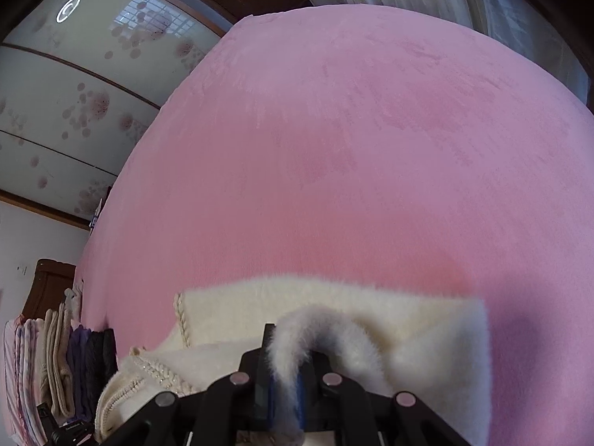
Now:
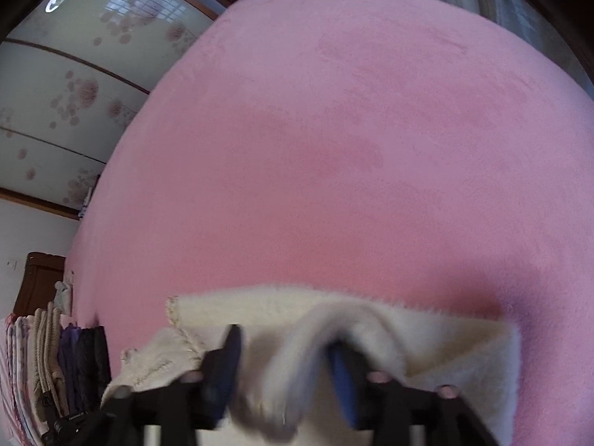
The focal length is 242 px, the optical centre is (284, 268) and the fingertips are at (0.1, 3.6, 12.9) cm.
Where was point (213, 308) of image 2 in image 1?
[215, 298]
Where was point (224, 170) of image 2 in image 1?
[226, 180]
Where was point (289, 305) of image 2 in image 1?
[277, 290]
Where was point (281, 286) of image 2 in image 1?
[273, 276]
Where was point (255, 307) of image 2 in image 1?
[249, 294]
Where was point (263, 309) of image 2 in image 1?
[256, 295]
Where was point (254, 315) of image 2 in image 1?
[248, 301]
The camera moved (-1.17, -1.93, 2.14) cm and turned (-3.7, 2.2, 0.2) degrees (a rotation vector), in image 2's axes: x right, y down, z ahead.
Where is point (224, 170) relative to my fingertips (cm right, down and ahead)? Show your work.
In image 1: (226, 180)
Lens distortion: too large to triangulate
Estimated depth ≈ 24.1 cm
Right of the camera ≈ -6.5 cm
Down from the camera ≈ -10.6 cm
Offset = (right, down, depth) − fingertips = (-6.5, -10.6, 24.1) − (0.1, 3.6, 12.9) = (-6.6, -14.2, 11.2) cm
Between the fingers? no
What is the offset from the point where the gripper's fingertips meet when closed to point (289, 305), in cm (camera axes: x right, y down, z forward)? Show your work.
In image 1: (277, 290)
Lens distortion: small
Without the rotation = (277, 290) rotated by (3.7, -2.2, -0.2) degrees = (268, 274)
Shift in y = 274 − 305 = -31 px
Pixels from centre = 274 − 268 = 6 px
Depth = (focal length × move down − pixels from centre × move ahead) ÷ shift = (242 × (-1.93) − 6 × 2.14) ÷ (-31) = (-467.06 − 12.84) ÷ (-31) = -479.9 ÷ (-31) = 15.5 cm
Right of the camera = (x − centre x) × depth ÷ focal length = (289 − 284) × 15.5 ÷ 242 = 0.3 cm
Down from the camera = (y − centre y) × depth ÷ focal length = (305 − 268) × 15.5 ÷ 242 = 2.4 cm
Offset = (right, down, depth) − fingertips = (0.3, 2.4, 15.5) − (0.1, 3.6, 12.9) = (0.2, -1.2, 2.6) cm
Between the fingers? no
